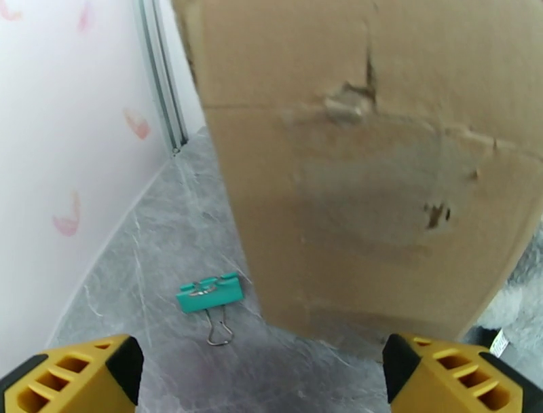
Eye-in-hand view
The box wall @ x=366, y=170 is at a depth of 84 mm.
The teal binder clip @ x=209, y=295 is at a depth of 208 mm.
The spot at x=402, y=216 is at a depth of 87 mm.
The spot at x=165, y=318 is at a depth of 207 mm.
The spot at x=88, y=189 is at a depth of 316 mm.
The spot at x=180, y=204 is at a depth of 320 mm.
